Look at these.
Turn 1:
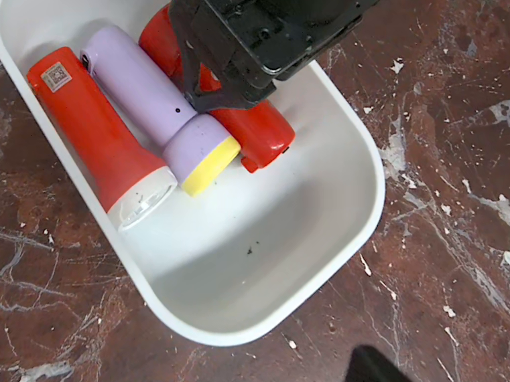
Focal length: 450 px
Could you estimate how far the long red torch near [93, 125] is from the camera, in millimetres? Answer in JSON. {"result_mm": 262}
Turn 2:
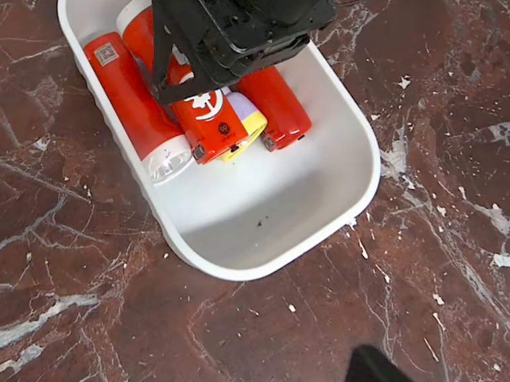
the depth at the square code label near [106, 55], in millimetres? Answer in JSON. {"result_mm": 321}
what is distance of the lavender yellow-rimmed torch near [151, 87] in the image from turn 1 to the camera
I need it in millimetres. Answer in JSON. {"result_mm": 286}
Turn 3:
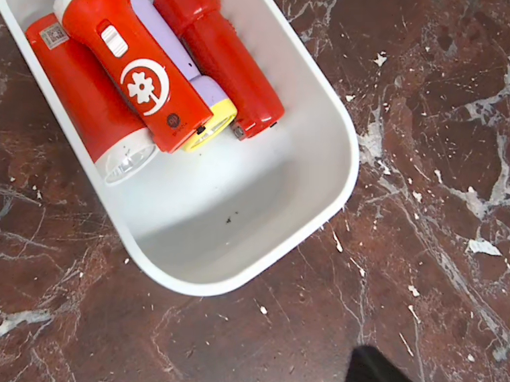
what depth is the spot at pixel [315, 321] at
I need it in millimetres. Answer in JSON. {"result_mm": 345}
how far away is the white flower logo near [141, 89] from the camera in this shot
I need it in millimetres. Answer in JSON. {"result_mm": 258}
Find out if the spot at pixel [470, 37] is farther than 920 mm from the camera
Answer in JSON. {"result": false}
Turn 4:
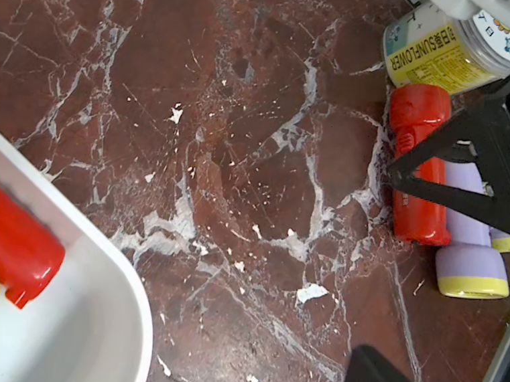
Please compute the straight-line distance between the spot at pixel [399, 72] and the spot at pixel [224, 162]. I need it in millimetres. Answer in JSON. {"result_mm": 202}
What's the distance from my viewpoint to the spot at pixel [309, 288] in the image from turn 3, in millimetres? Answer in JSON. {"result_mm": 348}
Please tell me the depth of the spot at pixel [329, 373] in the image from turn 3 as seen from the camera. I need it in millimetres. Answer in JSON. {"result_mm": 342}
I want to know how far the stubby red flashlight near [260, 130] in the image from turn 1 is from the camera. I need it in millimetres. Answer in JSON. {"result_mm": 304}
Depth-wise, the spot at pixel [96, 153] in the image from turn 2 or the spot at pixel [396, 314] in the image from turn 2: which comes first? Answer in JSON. {"result": "spot at pixel [96, 153] in the image from turn 2"}
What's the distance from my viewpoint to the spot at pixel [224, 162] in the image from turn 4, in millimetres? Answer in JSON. {"result_mm": 345}
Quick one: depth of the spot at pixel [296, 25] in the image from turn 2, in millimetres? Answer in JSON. {"result_mm": 249}
